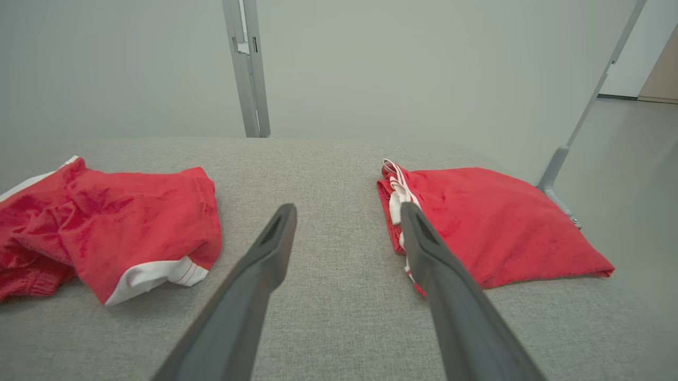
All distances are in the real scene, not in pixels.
Kindly provide the distance between the point at (396, 327) and the point at (294, 159). Tell me briefly.
Best guess: 25.7 cm.

Find the depth of the point at (627, 292). Tell me briefly.
About 22.1 cm from the camera.

Say the depth of the point at (294, 159). Tell me briefly.
37.3 cm or so.

how far away is the point at (396, 327) from the camera in this shot
Tell me briefly.
Approximately 18.9 cm.

